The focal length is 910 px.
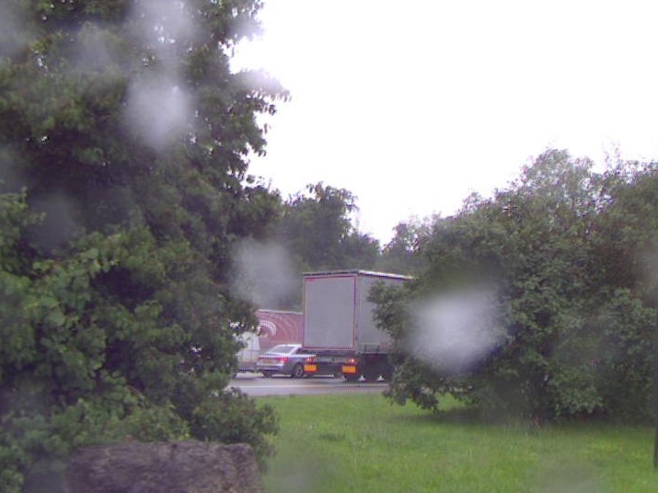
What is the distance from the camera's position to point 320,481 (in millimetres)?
7849

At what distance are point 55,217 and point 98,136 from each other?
1.23 metres

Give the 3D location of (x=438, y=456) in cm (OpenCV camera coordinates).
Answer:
(120, 226, 1027)

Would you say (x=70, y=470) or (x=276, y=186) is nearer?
(x=70, y=470)

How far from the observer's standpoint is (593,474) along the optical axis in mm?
9214

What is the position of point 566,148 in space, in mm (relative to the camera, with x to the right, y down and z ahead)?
(3872, -1537, 16123)

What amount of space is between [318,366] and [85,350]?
90.7 feet

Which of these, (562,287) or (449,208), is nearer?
(562,287)

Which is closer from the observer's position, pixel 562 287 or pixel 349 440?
pixel 349 440

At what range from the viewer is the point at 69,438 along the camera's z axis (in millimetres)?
4925

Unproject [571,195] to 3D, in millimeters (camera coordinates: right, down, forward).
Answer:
(3957, -785, 16088)

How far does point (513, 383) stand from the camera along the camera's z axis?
15.1 m

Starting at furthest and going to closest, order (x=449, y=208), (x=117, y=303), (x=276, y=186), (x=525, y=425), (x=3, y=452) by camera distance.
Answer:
(x=449, y=208)
(x=525, y=425)
(x=276, y=186)
(x=117, y=303)
(x=3, y=452)

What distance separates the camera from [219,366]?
7.56 metres

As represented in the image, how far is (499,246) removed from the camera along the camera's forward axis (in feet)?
48.3

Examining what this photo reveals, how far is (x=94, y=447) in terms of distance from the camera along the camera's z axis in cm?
494

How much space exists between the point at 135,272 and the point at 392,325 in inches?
363

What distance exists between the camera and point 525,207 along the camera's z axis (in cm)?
1573

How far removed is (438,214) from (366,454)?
23.8ft

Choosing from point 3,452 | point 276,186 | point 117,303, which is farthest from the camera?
point 276,186

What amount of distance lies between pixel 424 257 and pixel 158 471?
10.9 m

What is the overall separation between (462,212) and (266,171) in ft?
30.4

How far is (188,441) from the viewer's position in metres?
6.10
